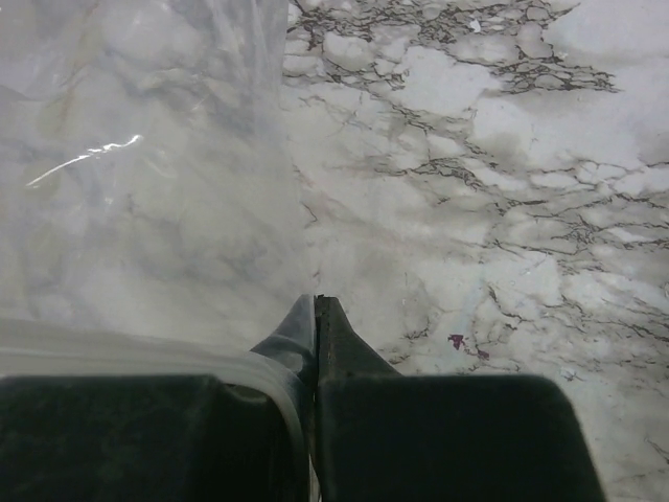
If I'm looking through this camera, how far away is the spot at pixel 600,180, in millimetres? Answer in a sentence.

Relative to the camera, the spot at pixel 600,180 sits at a depth of 230 millimetres.

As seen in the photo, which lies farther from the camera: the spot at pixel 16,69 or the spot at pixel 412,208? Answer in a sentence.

In terms of distance to the camera, between the spot at pixel 16,69 and the spot at pixel 412,208 the larger belongs to the spot at pixel 16,69.

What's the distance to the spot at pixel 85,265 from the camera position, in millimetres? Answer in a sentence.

The distance between the camera and the spot at pixel 85,265 comes out to 331 millimetres.

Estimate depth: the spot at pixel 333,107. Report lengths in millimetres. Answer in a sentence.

Looking through the camera, the spot at pixel 333,107 is about 279 millimetres away.

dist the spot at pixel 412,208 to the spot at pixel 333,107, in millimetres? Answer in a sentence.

The 3D distance between the spot at pixel 412,208 and the spot at pixel 333,107 comes to 89 millimetres.

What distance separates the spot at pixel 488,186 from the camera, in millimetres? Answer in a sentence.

The spot at pixel 488,186 sits 247 millimetres from the camera.

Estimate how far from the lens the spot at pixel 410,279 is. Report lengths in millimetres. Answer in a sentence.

From the viewpoint of this photo, the spot at pixel 410,279 is 257 millimetres away.

